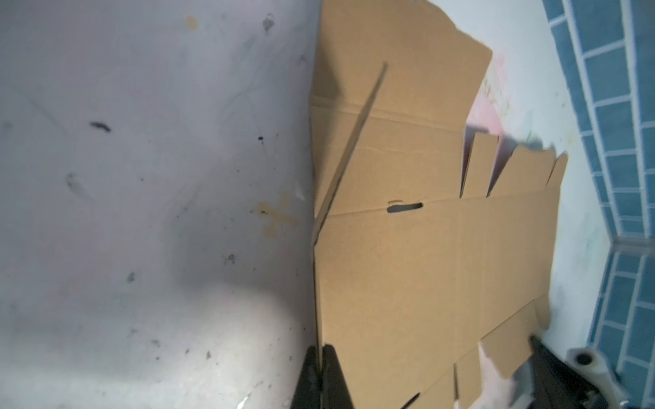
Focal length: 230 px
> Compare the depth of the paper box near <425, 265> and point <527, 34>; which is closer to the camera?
The paper box near <425, 265>.
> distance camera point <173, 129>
Roughly 9 cm.
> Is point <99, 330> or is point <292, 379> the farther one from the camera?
Point <292, 379>.
